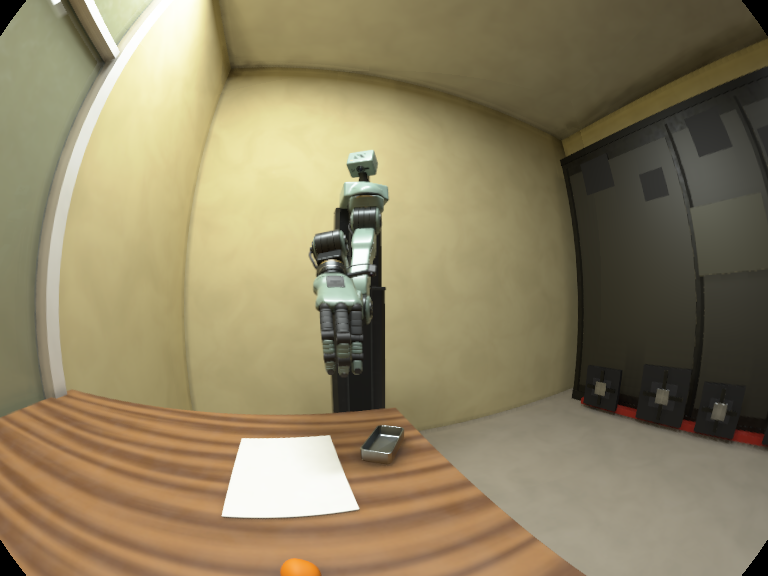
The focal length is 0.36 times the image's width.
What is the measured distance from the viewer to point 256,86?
1794mm

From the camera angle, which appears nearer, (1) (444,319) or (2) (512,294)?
(1) (444,319)

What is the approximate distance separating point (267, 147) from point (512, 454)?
2868 mm

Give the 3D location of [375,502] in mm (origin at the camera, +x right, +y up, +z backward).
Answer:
(-13, -320, -326)

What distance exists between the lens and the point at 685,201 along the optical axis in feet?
3.787

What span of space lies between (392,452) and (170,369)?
162.3cm

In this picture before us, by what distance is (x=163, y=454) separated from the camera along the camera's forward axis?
13.59 inches

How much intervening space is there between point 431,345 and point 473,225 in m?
1.089

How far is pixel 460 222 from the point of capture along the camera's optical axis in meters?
2.247

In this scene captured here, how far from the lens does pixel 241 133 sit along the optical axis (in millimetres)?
1760

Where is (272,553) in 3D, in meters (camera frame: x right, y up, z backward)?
(-0.132, -0.314, -0.199)

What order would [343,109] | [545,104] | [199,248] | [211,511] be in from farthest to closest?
1. [545,104]
2. [343,109]
3. [199,248]
4. [211,511]

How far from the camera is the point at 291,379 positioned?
179.9 cm

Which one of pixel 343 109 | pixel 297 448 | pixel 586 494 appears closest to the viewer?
pixel 297 448

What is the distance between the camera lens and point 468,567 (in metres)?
0.185

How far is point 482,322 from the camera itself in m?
2.257

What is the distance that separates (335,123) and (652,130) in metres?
2.824

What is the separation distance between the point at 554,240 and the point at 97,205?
3.587 m

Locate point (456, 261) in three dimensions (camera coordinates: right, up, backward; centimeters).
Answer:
(59.5, 21.8, -221.2)

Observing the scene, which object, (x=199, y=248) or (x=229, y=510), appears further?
(x=199, y=248)

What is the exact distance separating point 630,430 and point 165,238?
356.4 centimetres

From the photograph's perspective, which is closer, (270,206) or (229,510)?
(229,510)

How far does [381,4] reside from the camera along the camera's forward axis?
1.261m
